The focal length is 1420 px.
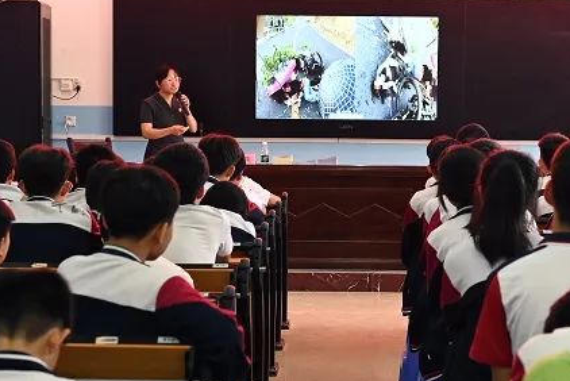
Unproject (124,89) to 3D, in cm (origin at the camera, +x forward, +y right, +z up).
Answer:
(1163, -130, 82)

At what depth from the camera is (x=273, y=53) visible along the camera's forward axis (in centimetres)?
1158

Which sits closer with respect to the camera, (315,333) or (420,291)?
(420,291)

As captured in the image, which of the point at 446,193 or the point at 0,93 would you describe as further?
the point at 0,93

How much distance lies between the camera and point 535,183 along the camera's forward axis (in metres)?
4.26

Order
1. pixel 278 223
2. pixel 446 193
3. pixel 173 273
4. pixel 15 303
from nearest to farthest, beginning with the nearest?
1. pixel 15 303
2. pixel 173 273
3. pixel 446 193
4. pixel 278 223

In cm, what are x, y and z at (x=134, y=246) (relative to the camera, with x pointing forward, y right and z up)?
(348, -37, -14)

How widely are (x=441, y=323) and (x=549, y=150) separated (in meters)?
1.78

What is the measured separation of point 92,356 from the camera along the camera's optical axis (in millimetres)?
2933

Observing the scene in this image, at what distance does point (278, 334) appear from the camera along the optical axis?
7.13 meters

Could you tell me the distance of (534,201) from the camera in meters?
4.51

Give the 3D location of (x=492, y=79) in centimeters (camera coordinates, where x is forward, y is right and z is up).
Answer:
(1152, 168, 90)

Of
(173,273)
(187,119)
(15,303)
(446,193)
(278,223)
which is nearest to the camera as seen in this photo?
(15,303)

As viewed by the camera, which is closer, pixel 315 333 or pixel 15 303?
pixel 15 303

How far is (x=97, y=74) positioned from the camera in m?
11.7

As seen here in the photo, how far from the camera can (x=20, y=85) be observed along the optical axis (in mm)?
11177

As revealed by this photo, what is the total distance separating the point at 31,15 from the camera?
11.1m

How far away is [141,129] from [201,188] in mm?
5487

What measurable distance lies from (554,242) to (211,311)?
0.80 m

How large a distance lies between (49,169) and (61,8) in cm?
659

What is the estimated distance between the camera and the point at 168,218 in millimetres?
3462

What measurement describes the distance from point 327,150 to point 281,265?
14.6 ft

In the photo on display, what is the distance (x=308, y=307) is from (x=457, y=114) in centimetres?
340
